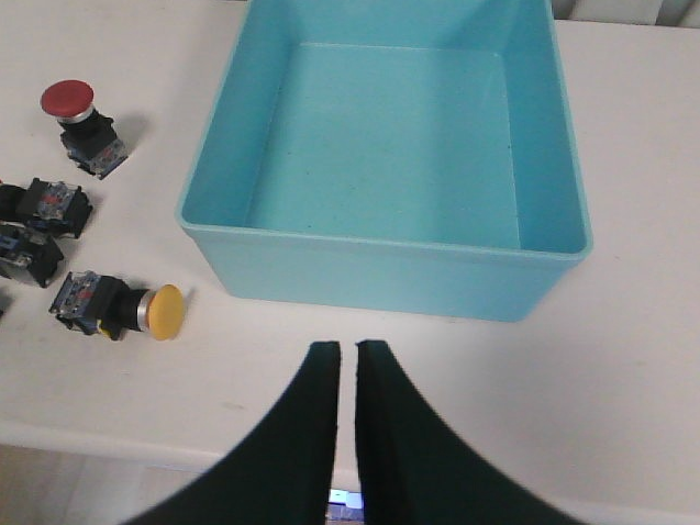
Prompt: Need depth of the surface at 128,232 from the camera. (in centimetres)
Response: Its depth is about 43.4 centimetres.

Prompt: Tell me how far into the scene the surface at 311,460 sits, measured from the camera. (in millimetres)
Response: Somewhere near 71 millimetres.

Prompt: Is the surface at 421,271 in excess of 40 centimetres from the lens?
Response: no

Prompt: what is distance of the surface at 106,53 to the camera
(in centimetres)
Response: Somewhere near 54.7 centimetres.

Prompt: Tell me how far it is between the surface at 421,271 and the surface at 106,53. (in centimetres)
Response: Close to 42.2 centimetres.

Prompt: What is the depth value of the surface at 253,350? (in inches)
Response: The surface at 253,350 sits about 15.1 inches away.

